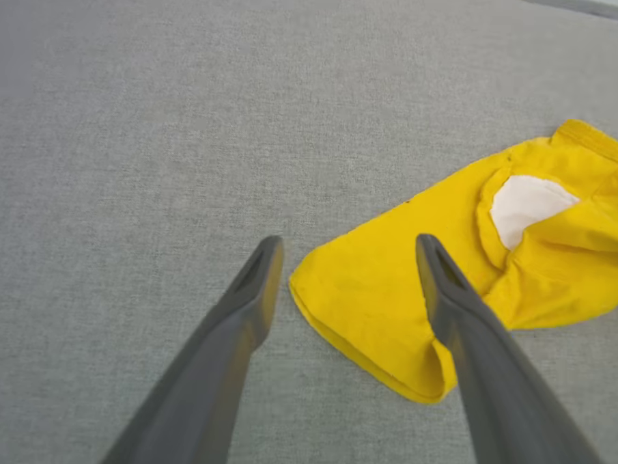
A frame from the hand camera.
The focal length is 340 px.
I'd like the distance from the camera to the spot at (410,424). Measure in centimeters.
roughly 14.9 cm
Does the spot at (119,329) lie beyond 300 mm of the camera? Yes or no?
no
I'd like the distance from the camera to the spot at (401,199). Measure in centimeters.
roughly 18.8 cm
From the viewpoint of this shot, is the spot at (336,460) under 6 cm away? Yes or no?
no
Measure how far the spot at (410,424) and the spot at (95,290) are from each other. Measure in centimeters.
roughly 16.0 cm
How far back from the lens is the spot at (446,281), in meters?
roughly 0.082 m
